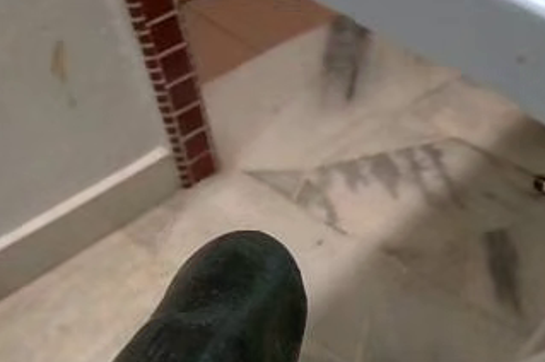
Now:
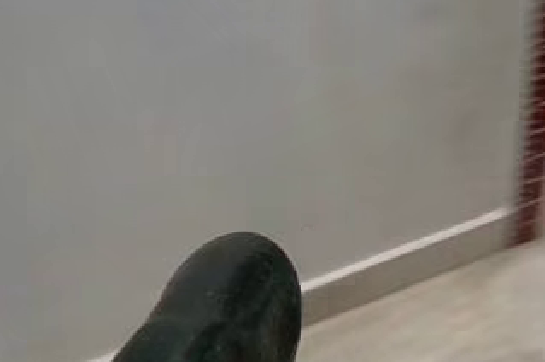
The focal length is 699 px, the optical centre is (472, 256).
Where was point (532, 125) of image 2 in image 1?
[148, 49]
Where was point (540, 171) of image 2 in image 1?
[193, 96]
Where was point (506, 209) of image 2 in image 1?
[165, 147]
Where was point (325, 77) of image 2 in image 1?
out of view
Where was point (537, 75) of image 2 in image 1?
out of view
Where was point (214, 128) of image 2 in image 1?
out of view
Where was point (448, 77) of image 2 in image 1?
[7, 7]
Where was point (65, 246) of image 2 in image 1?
out of view
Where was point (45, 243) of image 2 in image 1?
out of view
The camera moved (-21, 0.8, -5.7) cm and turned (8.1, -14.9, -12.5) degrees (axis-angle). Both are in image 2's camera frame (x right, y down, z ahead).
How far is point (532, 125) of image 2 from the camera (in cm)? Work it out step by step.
In image 1: (148, 49)
Lens distortion: small
Without the rotation = (148, 49) rotated by (-8.1, 14.9, 12.5) degrees = (391, 124)
Parallax in x = 391 − 532 = -141 px
Pixels from centre = 391 − 472 = -81 px
Depth = (focal length × move right − pixels from centre × move ahead) / parallax = (699 × (-21) − (-81) × (-5.7)) / (-141) = (-14679 − 461.7) / (-141) = -15140.7 / (-141) = 107.4 cm
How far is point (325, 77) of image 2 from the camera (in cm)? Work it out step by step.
In image 1: out of view, so can't triangulate
Depth by eye ≈ 88.2 cm
